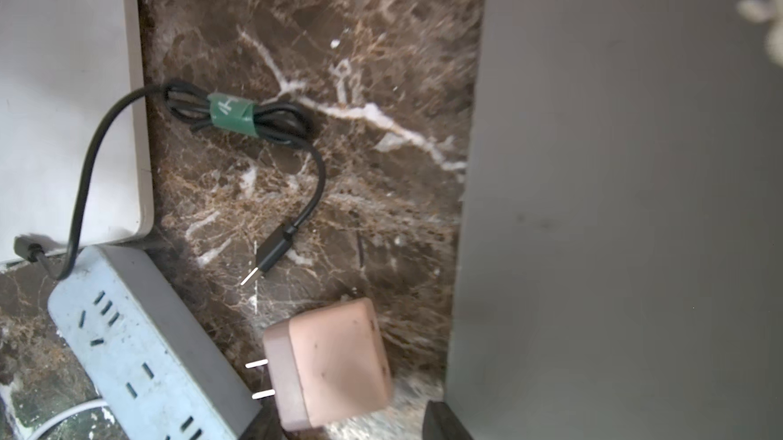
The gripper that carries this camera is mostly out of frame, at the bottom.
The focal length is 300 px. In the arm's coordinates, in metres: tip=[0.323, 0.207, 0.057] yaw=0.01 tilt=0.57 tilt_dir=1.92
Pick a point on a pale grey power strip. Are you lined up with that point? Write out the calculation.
Pale grey power strip: at (184, 407)
Spot straight below the gripper: (366, 393)
Error right in the image ≈ -0.080 m
Error up in the image ≈ -0.012 m
Image right, in the arm's axes = (cos(yaw), sin(yaw)) = (cos(0.01), sin(0.01)) = (1.000, 0.010)
Image up, in the arm's axes = (-sin(yaw), cos(yaw)) = (-0.010, 1.000)
Move = error right × image right + error up × image up = -0.080 × (1.000, 0.010) + (-0.012) × (-0.010, 1.000) = (-0.080, -0.013) m
New position = tip + move = (0.323, 0.207) + (-0.080, -0.013) = (0.243, 0.194) m
Distance to move = √((-0.080)² + (-0.013)²) = 0.081 m
Lined up (within 0.02 m)? 0.081 ≥ 0.02, so no
